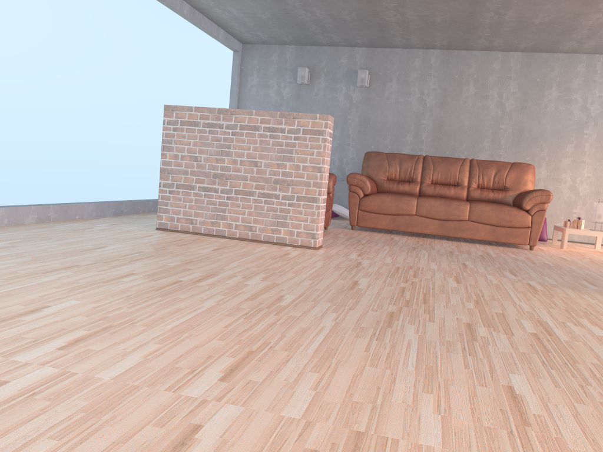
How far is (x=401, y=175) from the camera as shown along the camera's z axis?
6489mm

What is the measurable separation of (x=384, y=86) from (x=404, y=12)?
1.72 m

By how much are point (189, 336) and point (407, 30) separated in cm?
572

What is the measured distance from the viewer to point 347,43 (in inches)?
289

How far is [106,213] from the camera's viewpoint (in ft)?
16.8

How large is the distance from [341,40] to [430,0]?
2.02 m

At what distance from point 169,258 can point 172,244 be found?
58cm

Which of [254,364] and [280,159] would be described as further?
[280,159]

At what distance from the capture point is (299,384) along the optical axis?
146 cm

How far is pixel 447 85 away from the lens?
23.8ft

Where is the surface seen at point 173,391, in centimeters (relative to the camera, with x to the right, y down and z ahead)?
(-33, 42, 134)

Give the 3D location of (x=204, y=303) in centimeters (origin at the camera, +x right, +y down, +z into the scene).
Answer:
(-41, 33, 222)

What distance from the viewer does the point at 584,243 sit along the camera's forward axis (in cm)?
698

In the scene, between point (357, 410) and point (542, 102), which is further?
point (542, 102)

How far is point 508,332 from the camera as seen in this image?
219 centimetres

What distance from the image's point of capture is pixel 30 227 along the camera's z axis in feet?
12.9

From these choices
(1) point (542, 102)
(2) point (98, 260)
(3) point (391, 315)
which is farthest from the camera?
(1) point (542, 102)

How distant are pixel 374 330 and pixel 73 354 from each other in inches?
42.8

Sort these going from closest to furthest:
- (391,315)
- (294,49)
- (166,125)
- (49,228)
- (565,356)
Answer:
1. (565,356)
2. (391,315)
3. (49,228)
4. (166,125)
5. (294,49)

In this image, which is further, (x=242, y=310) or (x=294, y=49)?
(x=294, y=49)

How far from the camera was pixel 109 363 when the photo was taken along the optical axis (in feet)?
4.86

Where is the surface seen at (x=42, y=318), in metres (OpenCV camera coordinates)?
(-0.91, 0.32, 1.83)

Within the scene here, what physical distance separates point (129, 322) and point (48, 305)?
37cm
